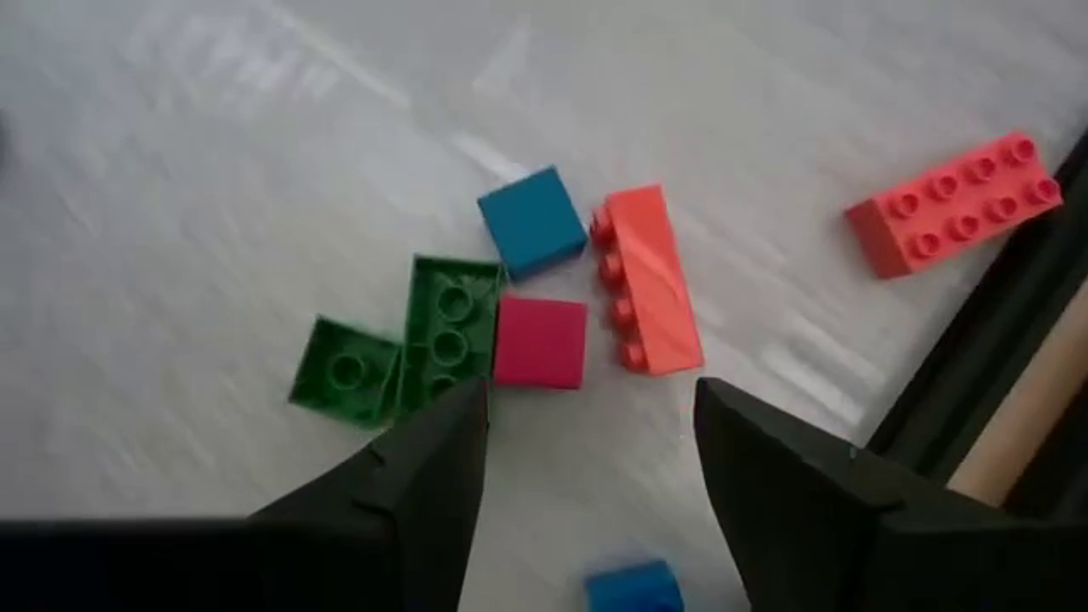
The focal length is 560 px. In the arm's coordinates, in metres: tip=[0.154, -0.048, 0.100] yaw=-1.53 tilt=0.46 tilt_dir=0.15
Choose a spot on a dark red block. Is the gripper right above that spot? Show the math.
Dark red block: pixel (541, 323)
Spot straight below the gripper: (586, 383)
Offset right in the image ≈ -0.016 m
Offset up in the image ≈ 0.022 m
Image right, in the arm's axes = (cos(yaw), sin(yaw)) = (cos(-1.53), sin(-1.53)) = (0.041, -0.999)
Image up, in the arm's axes = (-sin(yaw), cos(yaw)) = (0.999, 0.041)
Move = offset right × image right + offset up × image up = -0.016 × (0.041, -0.999) + 0.022 × (0.999, 0.041) = (0.021, 0.017) m
Goal = tip + move = (0.154, -0.048) + (0.021, 0.017) = (0.175, -0.031) m
Length of the move = √(0.021² + 0.017²) = 0.027 m
Lined up (within 0.02 m)? 0.027 ≥ 0.02, so no
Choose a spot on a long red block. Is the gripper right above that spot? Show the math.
Long red block: pixel (980, 194)
Spot straight below the gripper: (586, 383)
Offset right in the image ≈ 0.148 m
Offset up in the image ≈ 0.072 m
Image right, in the arm's axes = (cos(yaw), sin(yaw)) = (cos(-1.53), sin(-1.53)) = (0.041, -0.999)
Image up, in the arm's axes = (-sin(yaw), cos(yaw)) = (0.999, 0.041)
Move = offset right × image right + offset up × image up = 0.148 × (0.041, -0.999) + 0.072 × (0.999, 0.041) = (0.078, -0.145) m
Goal = tip + move = (0.154, -0.048) + (0.078, -0.145) = (0.232, -0.193) m
Length of the move = √(0.078² + (-0.145)²) = 0.165 m
Lined up (within 0.02 m)? 0.165 ≥ 0.02, so no
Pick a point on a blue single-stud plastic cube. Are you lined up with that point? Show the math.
Blue single-stud plastic cube: pixel (538, 232)
Spot straight below the gripper: (586, 383)
Offset right in the image ≈ -0.018 m
Offset up in the image ≈ 0.054 m
Image right, in the arm's axes = (cos(yaw), sin(yaw)) = (cos(-1.53), sin(-1.53)) = (0.041, -0.999)
Image up, in the arm's axes = (-sin(yaw), cos(yaw)) = (0.999, 0.041)
Move = offset right × image right + offset up × image up = -0.018 × (0.041, -0.999) + 0.054 × (0.999, 0.041) = (0.053, 0.020) m
Goal = tip + move = (0.154, -0.048) + (0.053, 0.020) = (0.207, -0.028) m
Length of the move = √(0.053² + 0.020²) = 0.057 m
Lined up (within 0.02 m)? 0.057 ≥ 0.02, so no
